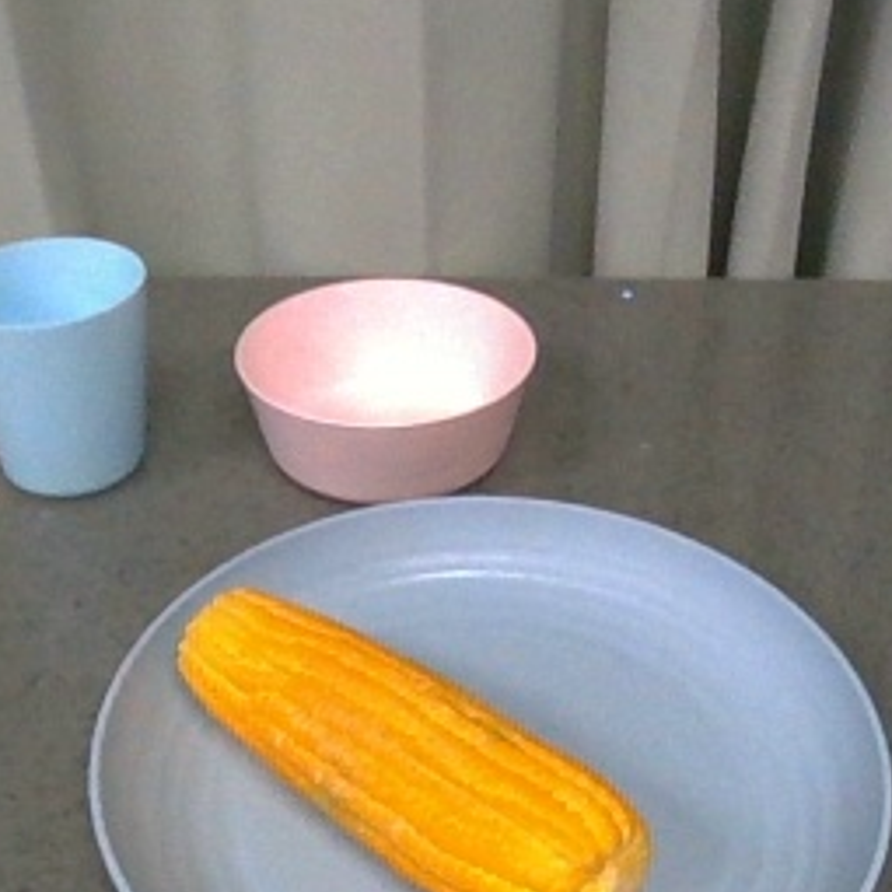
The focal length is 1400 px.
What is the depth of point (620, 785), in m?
0.417
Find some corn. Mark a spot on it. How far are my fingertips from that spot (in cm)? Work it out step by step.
Where the fingertips would meet: pixel (523, 805), depth ≈ 10.0 cm
Corn: pixel (463, 799), depth ≈ 36.0 cm
Ahead = object depth − fingertip depth = 36.0 − 10.0 = 26.0 cm
Right of the fingertips ≈ 0.5 cm
Down from the fingertips ≈ 5.7 cm
Straight-line distance = √(ahead² + right² + down²) = √(26.0² + 0.5² + 5.7²) = 26.6 cm
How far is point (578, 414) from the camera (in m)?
0.616
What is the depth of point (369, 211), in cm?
71.0
